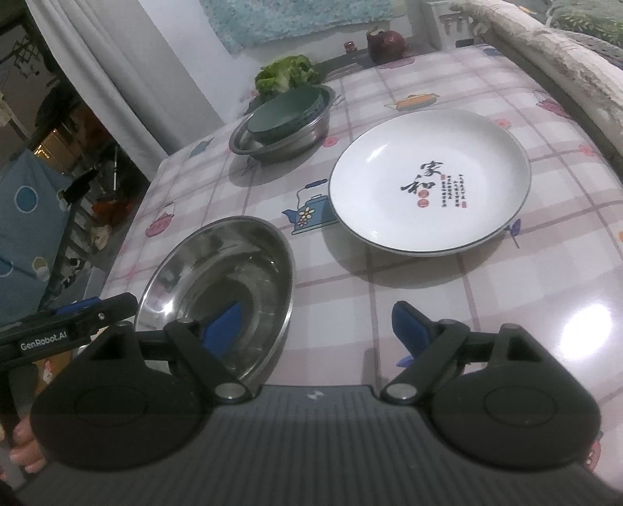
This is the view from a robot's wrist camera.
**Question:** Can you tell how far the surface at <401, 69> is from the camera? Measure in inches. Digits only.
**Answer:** 17.5

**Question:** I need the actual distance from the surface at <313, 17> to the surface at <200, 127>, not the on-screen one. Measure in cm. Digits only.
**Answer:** 108.1

